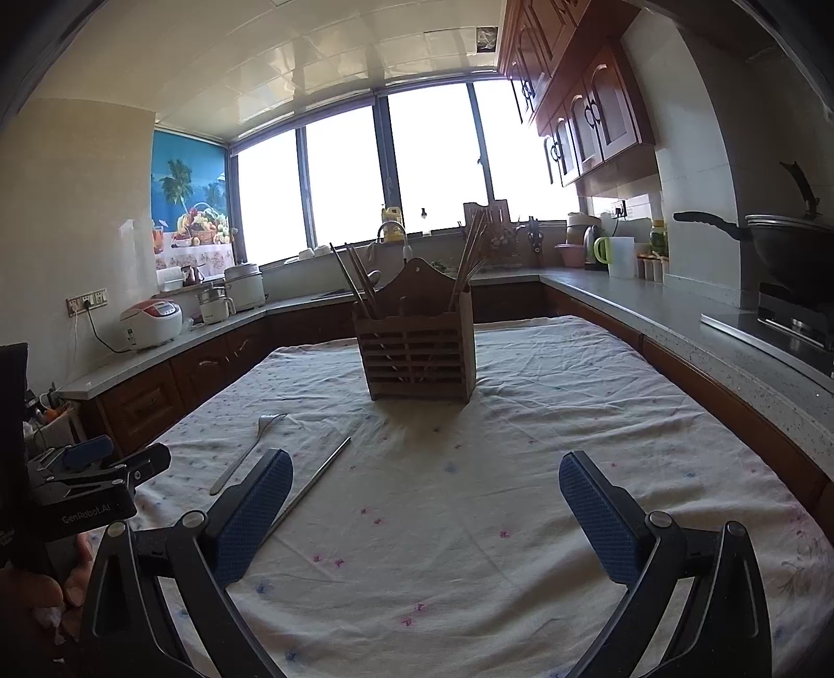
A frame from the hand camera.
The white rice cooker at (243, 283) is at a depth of 178.4 cm.
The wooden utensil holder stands 15.8 cm high.
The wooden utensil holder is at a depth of 40.7 cm.
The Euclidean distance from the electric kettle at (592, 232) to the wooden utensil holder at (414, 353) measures 135.8 cm.
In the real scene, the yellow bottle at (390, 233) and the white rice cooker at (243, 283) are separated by 99.8 cm, point to point.
